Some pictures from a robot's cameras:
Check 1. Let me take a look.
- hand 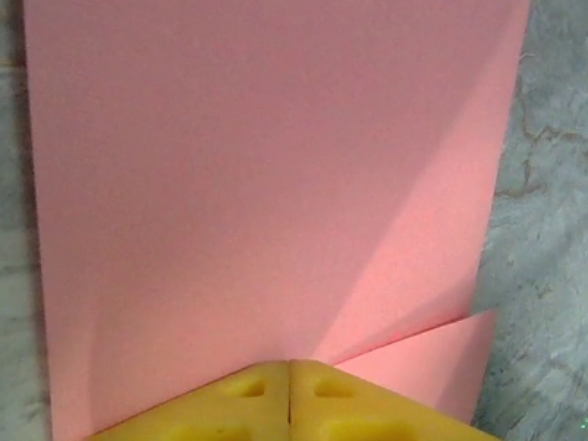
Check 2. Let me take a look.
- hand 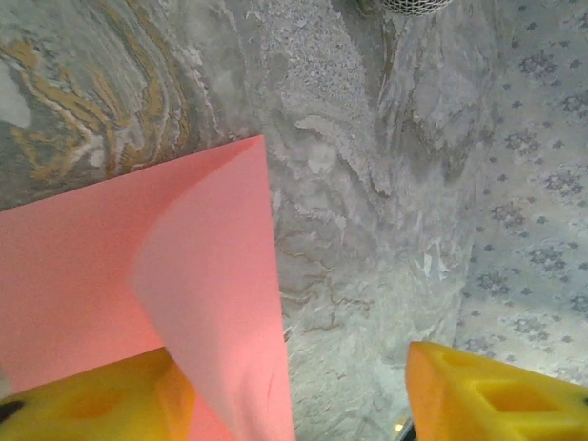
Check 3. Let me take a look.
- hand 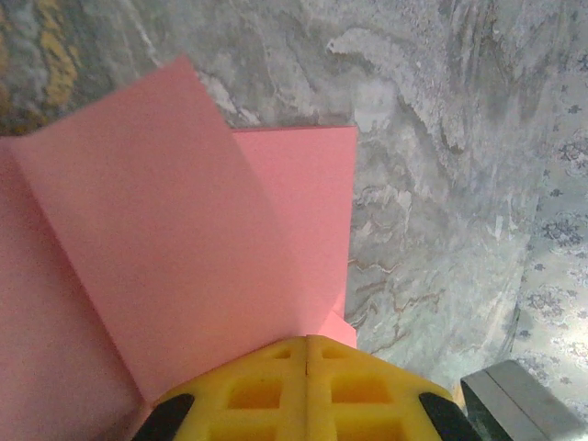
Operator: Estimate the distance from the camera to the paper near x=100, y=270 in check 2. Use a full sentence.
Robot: By my estimate, the paper near x=100, y=270 in check 2 is 9.9 cm from the camera.
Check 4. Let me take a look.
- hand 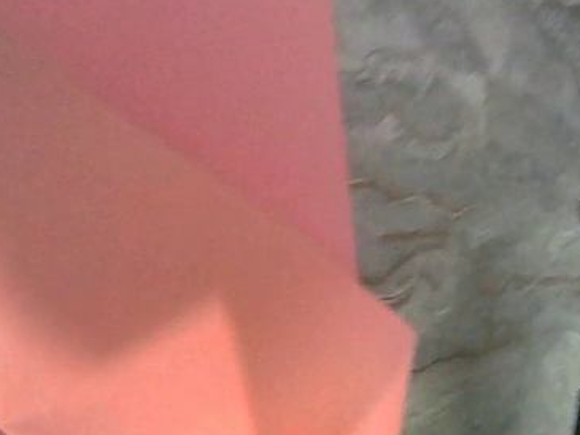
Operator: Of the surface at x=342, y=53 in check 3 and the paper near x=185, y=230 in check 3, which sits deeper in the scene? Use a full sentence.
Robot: Seen from the camera, of the surface at x=342, y=53 in check 3 and the paper near x=185, y=230 in check 3 the further one is the surface at x=342, y=53 in check 3.
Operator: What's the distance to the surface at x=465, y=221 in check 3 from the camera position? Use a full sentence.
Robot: The estimated depth of the surface at x=465, y=221 in check 3 from the camera is 20.7 cm.
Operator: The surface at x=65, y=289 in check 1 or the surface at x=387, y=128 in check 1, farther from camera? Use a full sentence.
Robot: Of the surface at x=65, y=289 in check 1 and the surface at x=387, y=128 in check 1, the one sitting further away is the surface at x=387, y=128 in check 1.
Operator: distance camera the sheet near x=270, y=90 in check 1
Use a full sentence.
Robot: The camera's distance to the sheet near x=270, y=90 in check 1 comes out to 7.8 cm.
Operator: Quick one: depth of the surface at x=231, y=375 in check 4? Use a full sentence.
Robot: The photo places the surface at x=231, y=375 in check 4 at a depth of 9.6 cm.
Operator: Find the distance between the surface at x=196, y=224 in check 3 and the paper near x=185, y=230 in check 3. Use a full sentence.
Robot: Going straight from the surface at x=196, y=224 in check 3 to the paper near x=185, y=230 in check 3 covers 0.2 cm.
